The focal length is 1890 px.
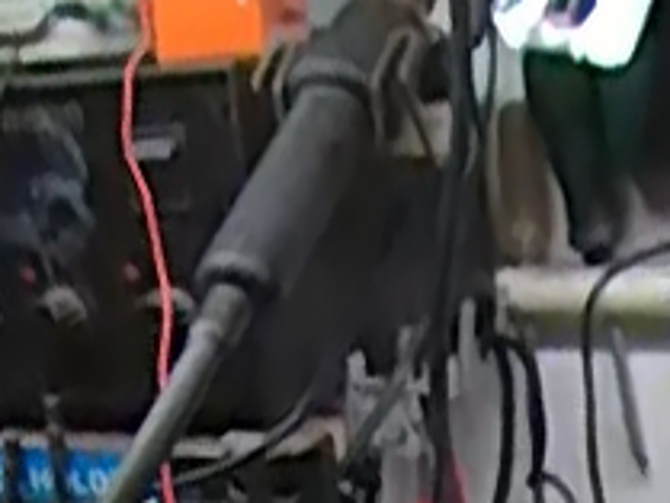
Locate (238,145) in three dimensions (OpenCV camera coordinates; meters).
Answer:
(-0.033, -0.037, 0.653)

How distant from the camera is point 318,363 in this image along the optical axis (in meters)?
0.680

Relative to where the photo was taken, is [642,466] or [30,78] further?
[642,466]

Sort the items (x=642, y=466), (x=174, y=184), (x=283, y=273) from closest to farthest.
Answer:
(x=283, y=273)
(x=174, y=184)
(x=642, y=466)

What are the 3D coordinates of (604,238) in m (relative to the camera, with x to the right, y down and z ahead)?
(0.124, -0.006, 0.889)

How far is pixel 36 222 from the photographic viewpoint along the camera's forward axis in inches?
27.81

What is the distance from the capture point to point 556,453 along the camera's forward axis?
882 mm

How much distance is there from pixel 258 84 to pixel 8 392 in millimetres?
162

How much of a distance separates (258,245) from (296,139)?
0.152 feet

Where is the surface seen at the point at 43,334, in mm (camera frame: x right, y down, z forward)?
(-110, 31, 703)

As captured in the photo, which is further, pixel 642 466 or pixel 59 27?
pixel 642 466

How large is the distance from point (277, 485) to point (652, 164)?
0.914ft

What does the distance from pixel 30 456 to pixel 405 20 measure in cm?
21.5

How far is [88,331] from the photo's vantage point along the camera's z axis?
0.704 meters

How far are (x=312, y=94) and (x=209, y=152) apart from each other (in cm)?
5.2

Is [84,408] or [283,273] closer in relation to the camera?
[283,273]

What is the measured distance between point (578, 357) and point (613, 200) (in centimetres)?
7.9

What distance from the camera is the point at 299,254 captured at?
0.606 meters

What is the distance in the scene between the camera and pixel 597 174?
2.883ft

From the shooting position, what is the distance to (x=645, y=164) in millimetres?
861

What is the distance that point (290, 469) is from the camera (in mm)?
663

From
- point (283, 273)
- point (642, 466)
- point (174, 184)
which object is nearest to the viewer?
point (283, 273)

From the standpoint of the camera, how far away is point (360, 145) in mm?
641
